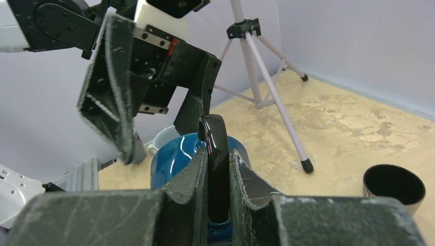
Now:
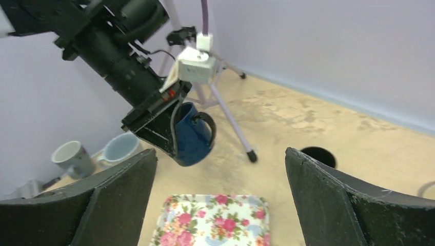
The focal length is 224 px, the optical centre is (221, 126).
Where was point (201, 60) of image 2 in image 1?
moved
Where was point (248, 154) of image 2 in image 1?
[302, 163]
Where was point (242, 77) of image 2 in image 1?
[304, 79]
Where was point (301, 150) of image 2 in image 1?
[373, 167]
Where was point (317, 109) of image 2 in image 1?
[396, 121]
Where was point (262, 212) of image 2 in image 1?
hidden
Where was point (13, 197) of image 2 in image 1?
[78, 171]
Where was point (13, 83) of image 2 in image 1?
hidden
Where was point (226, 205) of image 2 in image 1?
hidden
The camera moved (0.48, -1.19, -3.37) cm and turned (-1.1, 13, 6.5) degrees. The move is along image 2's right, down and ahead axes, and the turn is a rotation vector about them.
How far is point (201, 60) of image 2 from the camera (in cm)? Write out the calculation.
In image 1: it moved, so can't triangulate
Depth by eye ≈ 25.7 cm
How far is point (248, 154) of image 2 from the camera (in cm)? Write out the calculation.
In image 1: (302, 163)
Lens distortion: small
Without the rotation = (302, 163) rotated by (1.1, -13, -6.5) degrees = (251, 151)
Parallax in x = 251 − 248 = 3 px, too small to triangulate
Depth by eye ≈ 49.4 cm
